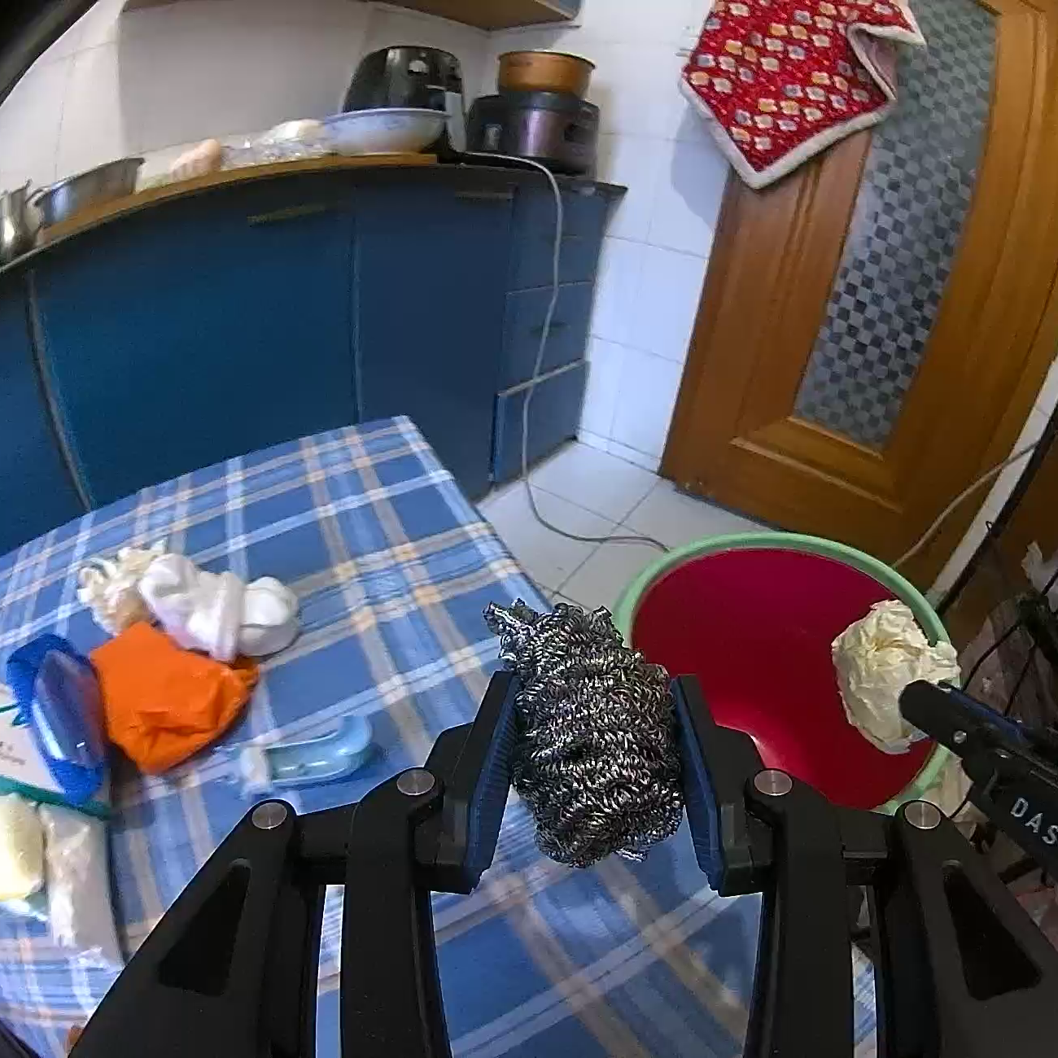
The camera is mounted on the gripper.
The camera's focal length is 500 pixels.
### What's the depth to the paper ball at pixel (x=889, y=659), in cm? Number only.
19.2

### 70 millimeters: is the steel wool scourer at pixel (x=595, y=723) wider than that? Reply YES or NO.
NO

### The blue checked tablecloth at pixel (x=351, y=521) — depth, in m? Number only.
0.298

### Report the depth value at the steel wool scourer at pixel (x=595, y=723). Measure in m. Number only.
0.094

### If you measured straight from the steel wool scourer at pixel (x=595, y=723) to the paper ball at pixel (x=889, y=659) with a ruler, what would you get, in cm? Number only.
16.2

